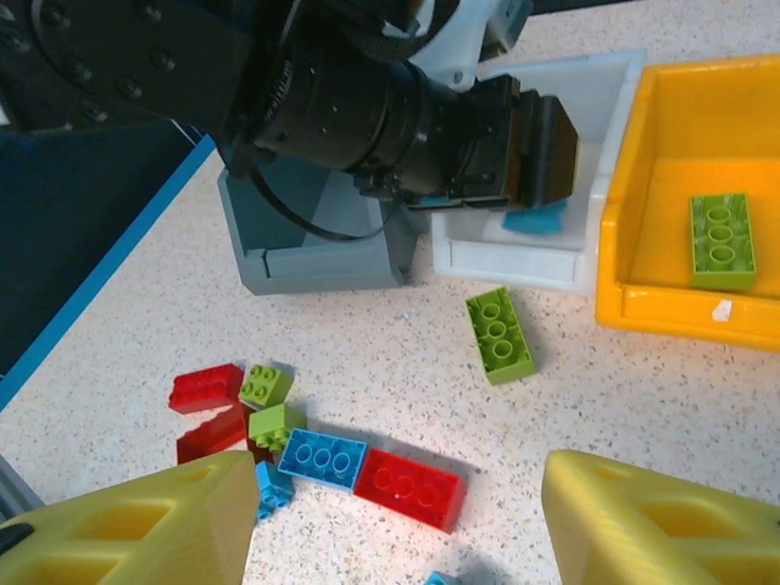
Input: If I poke the white container @ (x=594, y=85) on its right side, will it slide toward the centre of the photo?
Output: Yes.
Input: Suppose the long green lego @ (x=507, y=360) leans over sideways onto the blue lego @ (x=321, y=457). Which side of the long green lego @ (x=507, y=360) should be propped, left or right, camera's view?
Output: Left.
Input: Measuring distance in pixels from the image's bottom edge, which of the long green lego @ (x=507, y=360) or the blue lego @ (x=321, y=457) is closer?
Output: The blue lego.
Input: If a cursor moved straight across the picture from right to left, would it pass the green brick @ (x=724, y=255) before the blue lego @ (x=321, y=457)?
Output: Yes.
Input: If the image is split into two equal columns numbered 0 and 1 from the left, which holds the white container @ (x=594, y=85), column 0 or column 1?
Output: Column 1.
Input: Treating the picture as a map oriented with north at the top, which is further south: the green brick @ (x=724, y=255) or the blue lego @ (x=321, y=457)?
Output: The blue lego.
